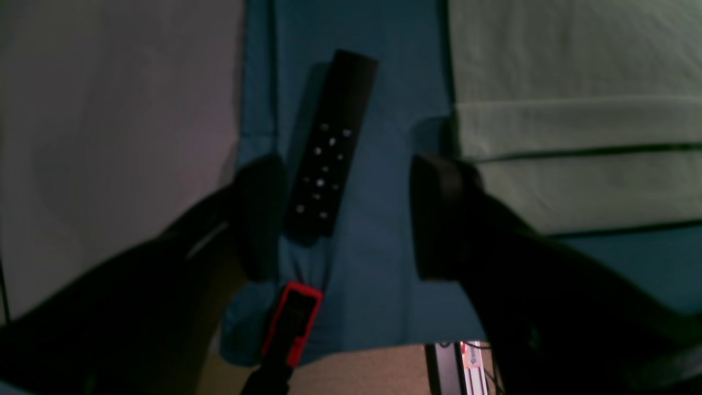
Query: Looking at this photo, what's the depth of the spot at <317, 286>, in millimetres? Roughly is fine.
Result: Around 226 mm
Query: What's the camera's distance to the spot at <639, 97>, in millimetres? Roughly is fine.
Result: Around 250 mm
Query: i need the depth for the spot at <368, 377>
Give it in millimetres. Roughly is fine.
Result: Around 218 mm
